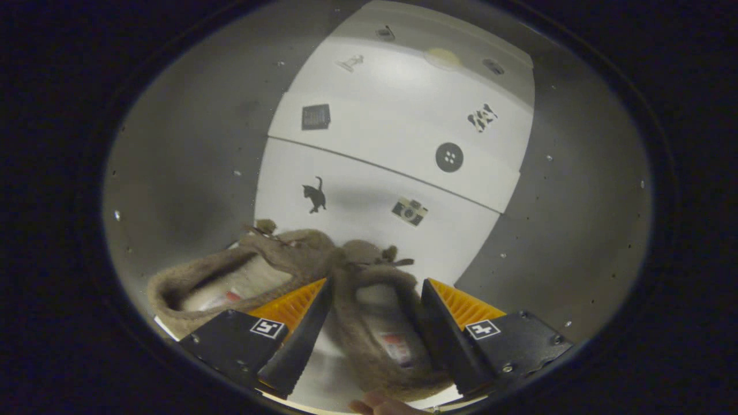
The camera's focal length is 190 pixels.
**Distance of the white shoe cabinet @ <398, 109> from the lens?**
19.3 centimeters

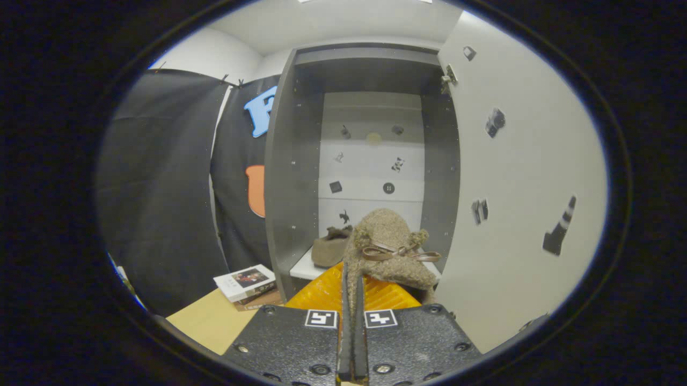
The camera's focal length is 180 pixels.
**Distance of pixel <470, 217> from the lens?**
23.5 centimeters

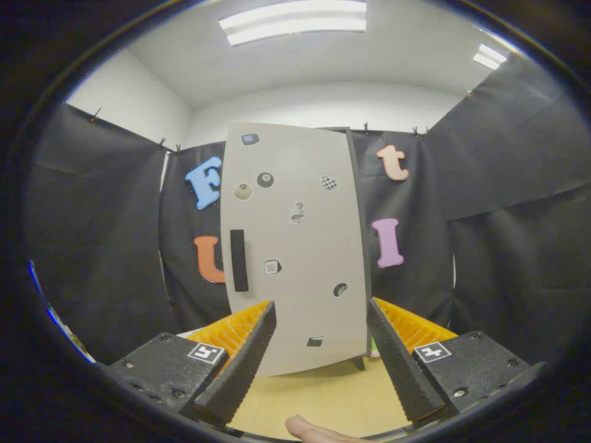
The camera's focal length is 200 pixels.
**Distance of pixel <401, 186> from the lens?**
107.3 centimeters

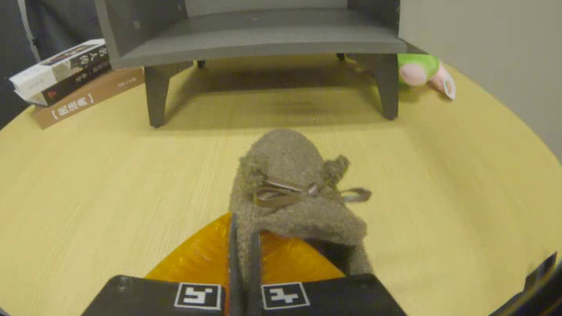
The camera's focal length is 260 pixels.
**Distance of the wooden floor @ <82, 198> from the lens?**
23.8 centimeters

